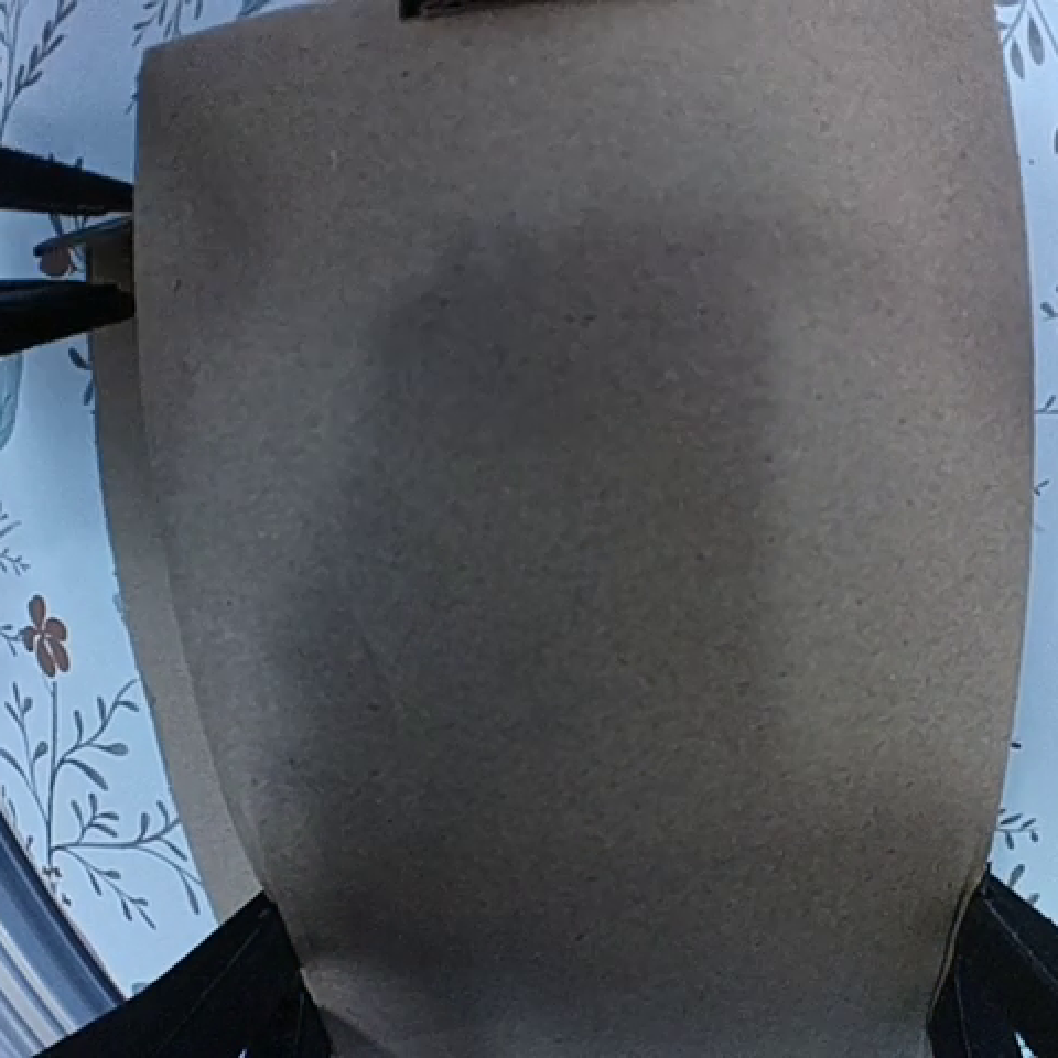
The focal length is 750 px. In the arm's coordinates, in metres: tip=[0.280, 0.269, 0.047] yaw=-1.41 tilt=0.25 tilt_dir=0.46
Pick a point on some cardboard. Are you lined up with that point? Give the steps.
Cardboard: pixel (587, 336)
Going straight down, the gripper lands at: (627, 912)
Gap right in the picture ≈ -0.001 m
Gap up in the picture ≈ 0.074 m
Picture right, in the arm's axes = (cos(yaw), sin(yaw)) = (cos(-1.41), sin(-1.41)) = (0.160, -0.987)
Picture up, in the arm's axes = (-sin(yaw), cos(yaw)) = (0.987, 0.160)
Move = gap right × picture right + gap up × picture up = -0.001 × (0.160, -0.987) + 0.074 × (0.987, 0.160) = (0.073, 0.013) m
Target = tip + move = (0.280, 0.269) + (0.073, 0.013) = (0.353, 0.282) m
Length of the move = √(0.073² + 0.013²) = 0.074 m
Lined up (within 0.02 m)? 0.074 ≥ 0.02, so no
